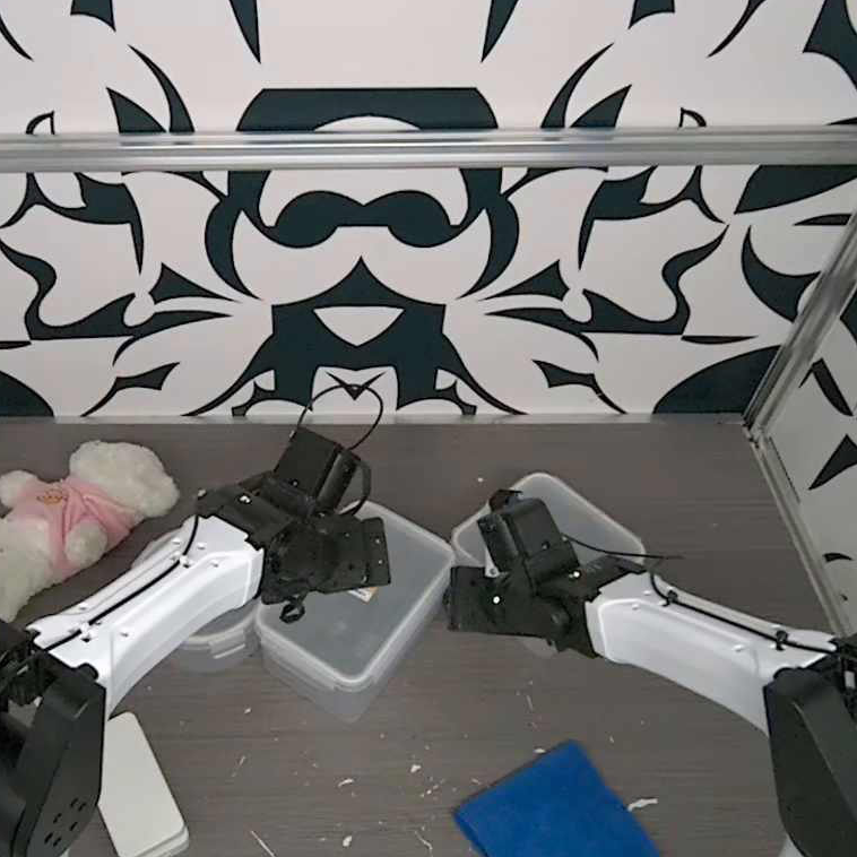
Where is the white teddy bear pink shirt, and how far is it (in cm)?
(35, 529), 100.0 cm
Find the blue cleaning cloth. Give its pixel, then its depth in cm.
(564, 840), 85.1 cm
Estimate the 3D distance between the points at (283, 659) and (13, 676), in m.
0.395
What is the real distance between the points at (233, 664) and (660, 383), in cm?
73.0
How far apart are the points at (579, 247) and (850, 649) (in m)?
0.694
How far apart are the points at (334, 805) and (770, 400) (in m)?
0.848
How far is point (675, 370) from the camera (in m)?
1.215
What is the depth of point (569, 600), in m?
0.677
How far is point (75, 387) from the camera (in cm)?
122.3
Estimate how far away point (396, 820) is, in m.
0.874
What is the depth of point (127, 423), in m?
1.227
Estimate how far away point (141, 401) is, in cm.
124.2
